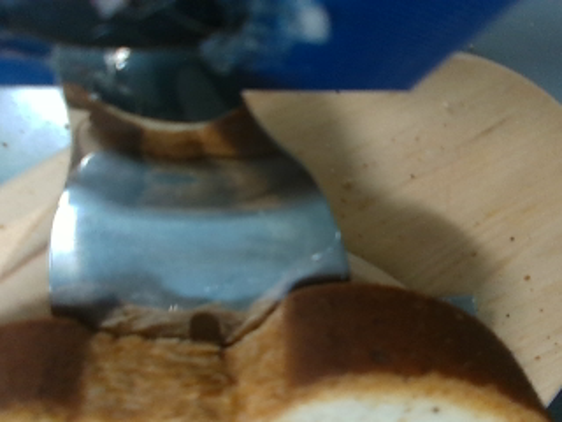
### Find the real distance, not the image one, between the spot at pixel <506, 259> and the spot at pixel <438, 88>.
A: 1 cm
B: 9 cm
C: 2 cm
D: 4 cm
D

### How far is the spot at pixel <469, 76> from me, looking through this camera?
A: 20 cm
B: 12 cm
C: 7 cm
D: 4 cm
B

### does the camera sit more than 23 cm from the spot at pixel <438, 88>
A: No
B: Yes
A

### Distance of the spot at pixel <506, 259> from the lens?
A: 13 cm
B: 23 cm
A

